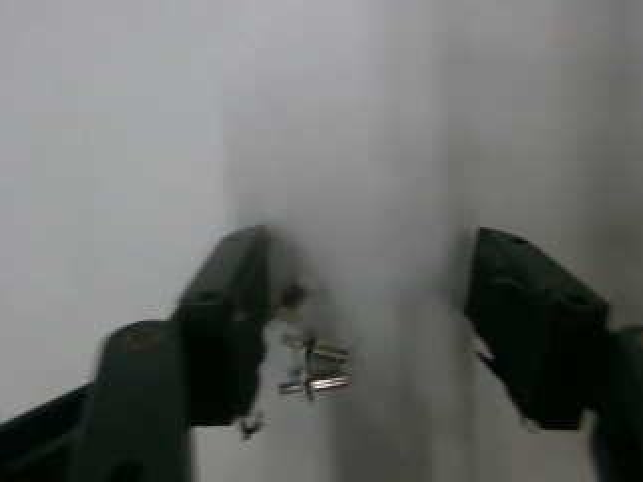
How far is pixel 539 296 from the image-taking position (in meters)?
0.07

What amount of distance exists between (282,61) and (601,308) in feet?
0.27

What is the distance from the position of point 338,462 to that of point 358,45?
0.358ft

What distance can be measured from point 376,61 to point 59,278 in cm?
9.8

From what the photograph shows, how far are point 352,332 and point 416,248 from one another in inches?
1.08

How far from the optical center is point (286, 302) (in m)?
0.11

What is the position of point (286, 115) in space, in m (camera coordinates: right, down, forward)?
(-0.008, -0.030, 0.106)

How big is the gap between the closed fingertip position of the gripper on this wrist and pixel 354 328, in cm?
1.4

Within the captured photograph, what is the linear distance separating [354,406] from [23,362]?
0.09 m

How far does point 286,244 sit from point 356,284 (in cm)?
2.1

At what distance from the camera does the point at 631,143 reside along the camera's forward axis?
104mm

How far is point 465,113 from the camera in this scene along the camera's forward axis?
0.10m

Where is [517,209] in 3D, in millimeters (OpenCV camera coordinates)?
(49, -8, 107)

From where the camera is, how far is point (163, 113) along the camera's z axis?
0.11 meters

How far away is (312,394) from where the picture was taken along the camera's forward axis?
0.12 m

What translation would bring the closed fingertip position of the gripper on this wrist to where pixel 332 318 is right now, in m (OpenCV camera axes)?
(-0.007, 0.012, 0.001)

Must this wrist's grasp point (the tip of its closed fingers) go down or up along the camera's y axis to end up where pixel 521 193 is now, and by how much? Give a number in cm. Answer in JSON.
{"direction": "up", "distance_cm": 2.0}

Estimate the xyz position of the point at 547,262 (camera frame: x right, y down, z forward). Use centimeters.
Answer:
(3.9, 0.4, 7.5)

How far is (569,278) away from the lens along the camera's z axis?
0.230ft

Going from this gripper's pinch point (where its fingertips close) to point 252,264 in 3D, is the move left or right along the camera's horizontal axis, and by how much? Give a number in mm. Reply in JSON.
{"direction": "left", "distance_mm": 23}

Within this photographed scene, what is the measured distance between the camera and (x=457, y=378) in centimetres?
11.5

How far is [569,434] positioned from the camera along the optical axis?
116 millimetres
